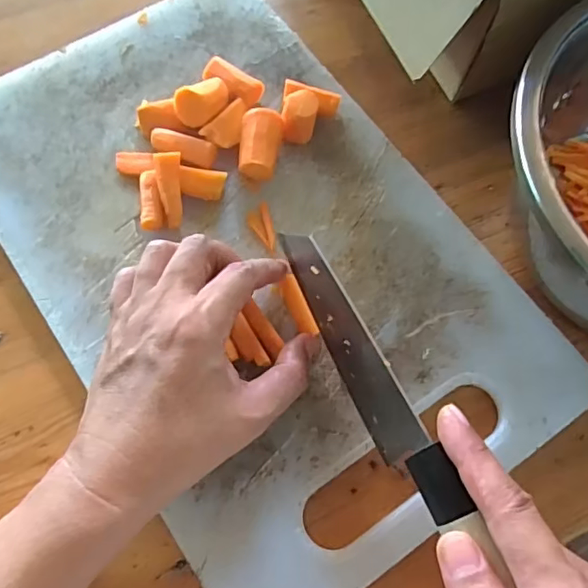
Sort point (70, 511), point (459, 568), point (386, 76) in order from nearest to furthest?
point (459, 568), point (70, 511), point (386, 76)

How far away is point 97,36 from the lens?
1.332ft

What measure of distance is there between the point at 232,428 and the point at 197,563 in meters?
0.076

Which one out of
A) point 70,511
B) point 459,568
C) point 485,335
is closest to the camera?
point 459,568

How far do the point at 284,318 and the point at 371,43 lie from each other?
9.38 inches

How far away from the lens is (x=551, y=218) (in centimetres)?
26.8

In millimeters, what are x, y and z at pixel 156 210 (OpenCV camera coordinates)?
(-86, -51, 342)

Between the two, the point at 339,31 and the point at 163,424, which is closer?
the point at 163,424

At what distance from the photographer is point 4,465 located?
0.987ft

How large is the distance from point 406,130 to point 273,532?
0.289 metres

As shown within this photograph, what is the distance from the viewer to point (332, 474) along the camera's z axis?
0.297 metres

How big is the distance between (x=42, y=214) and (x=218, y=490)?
0.203 m

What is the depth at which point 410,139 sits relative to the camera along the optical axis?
15.92 inches

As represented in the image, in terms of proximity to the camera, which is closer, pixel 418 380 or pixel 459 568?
pixel 459 568

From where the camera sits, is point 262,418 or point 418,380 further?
point 418,380

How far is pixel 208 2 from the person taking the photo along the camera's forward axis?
423 mm

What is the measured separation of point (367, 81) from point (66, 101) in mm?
217

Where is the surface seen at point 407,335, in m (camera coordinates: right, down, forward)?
(0.068, 0.025, 0.330)

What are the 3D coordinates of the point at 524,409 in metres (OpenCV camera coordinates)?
(0.134, 0.067, 0.317)

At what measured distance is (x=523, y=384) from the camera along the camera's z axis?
1.057 ft

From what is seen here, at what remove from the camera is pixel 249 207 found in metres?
0.359

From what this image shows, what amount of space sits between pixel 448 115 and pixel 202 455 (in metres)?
0.302

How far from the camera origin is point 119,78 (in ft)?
1.293
